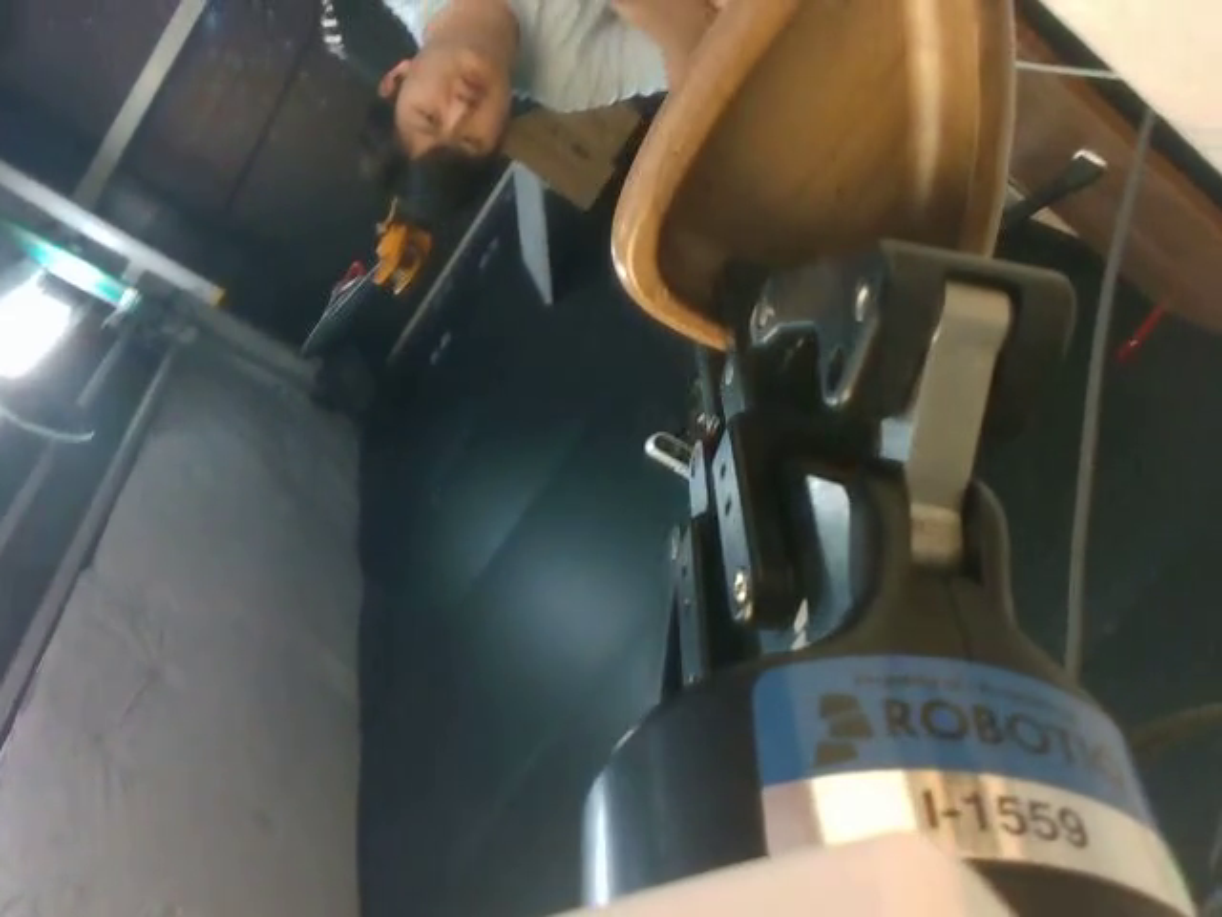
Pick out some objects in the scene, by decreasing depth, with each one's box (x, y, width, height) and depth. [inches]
1. bright ceiling light: [0, 273, 74, 105]; 140.3 in
2. cardboard box: [506, 103, 136, 107]; 125.5 in

